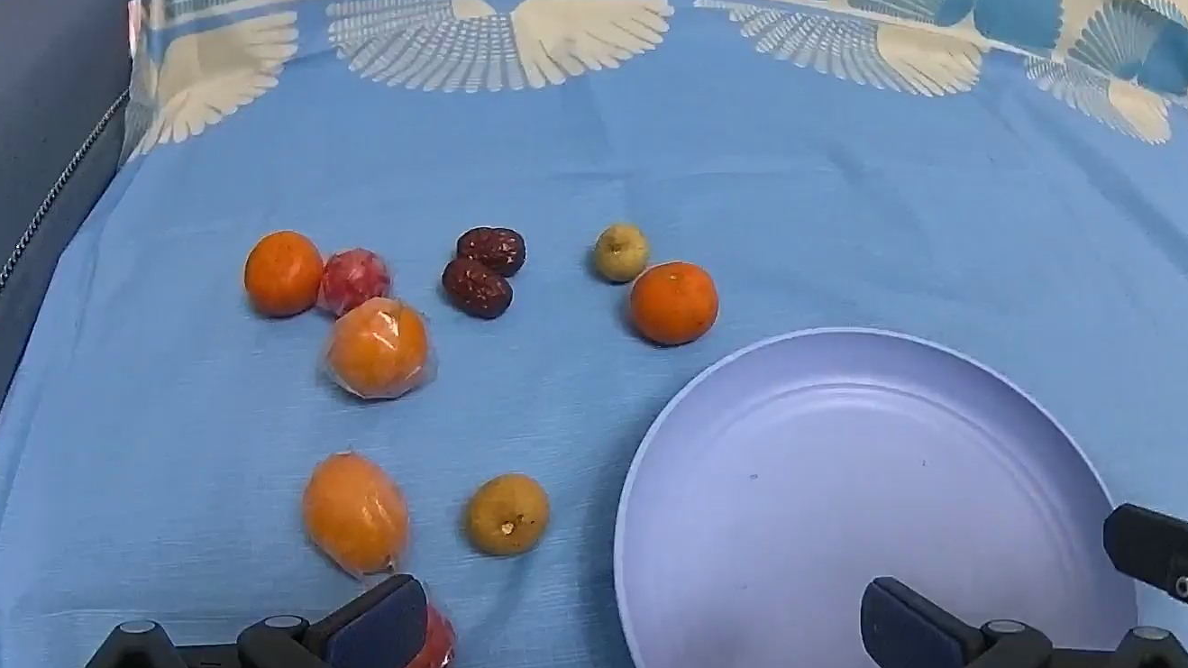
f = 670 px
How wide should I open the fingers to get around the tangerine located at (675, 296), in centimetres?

approx. 3.7 cm

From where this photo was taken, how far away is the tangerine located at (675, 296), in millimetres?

approx. 273 mm

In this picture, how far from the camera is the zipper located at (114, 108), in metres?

approx. 0.334 m

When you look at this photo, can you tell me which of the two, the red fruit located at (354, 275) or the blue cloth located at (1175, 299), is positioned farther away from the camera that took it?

the blue cloth

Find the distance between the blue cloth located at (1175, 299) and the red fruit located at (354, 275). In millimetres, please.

approx. 488 mm

